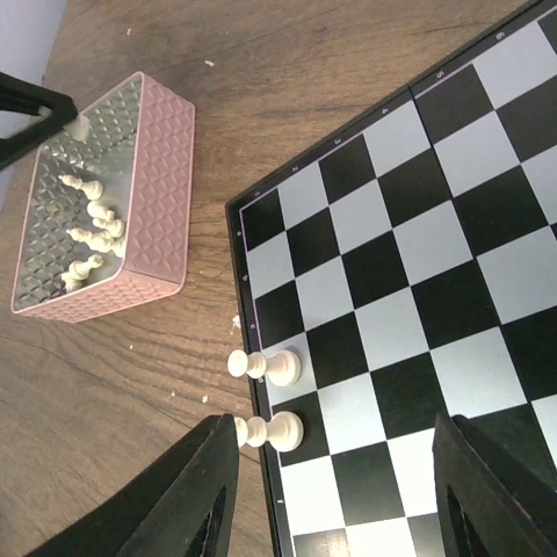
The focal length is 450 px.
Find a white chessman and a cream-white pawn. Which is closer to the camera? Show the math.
White chessman: at (93, 188), depth ≈ 42.9 cm
Cream-white pawn: at (281, 368), depth ≈ 23.1 cm
Comparison: 23.1 < 42.9
Answer: cream-white pawn
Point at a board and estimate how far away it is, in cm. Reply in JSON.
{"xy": [472, 255], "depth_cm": 19.8}
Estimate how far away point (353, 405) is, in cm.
21.5
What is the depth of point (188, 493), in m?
0.067
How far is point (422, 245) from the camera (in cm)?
21.4
